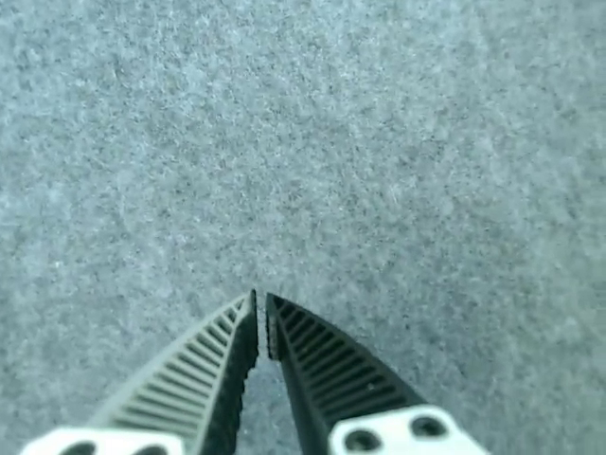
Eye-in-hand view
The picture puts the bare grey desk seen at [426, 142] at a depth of 14.3 cm.
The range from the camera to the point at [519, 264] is 14.8 cm.
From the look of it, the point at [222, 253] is 13.9 cm from the camera.
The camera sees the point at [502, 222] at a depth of 14.7 cm.
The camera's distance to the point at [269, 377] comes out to 13.7 cm.
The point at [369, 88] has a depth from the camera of 14.0 cm.
